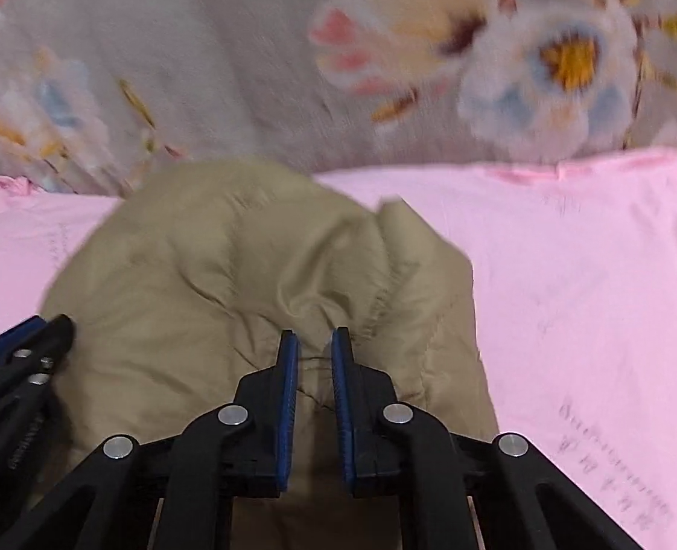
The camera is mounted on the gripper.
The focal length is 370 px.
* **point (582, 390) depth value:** 7.7 inches
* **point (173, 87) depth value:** 13.0 inches
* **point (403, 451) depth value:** 2.8 inches
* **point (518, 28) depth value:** 10.2 inches
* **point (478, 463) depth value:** 2.7 inches
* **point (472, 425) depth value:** 3.7 inches
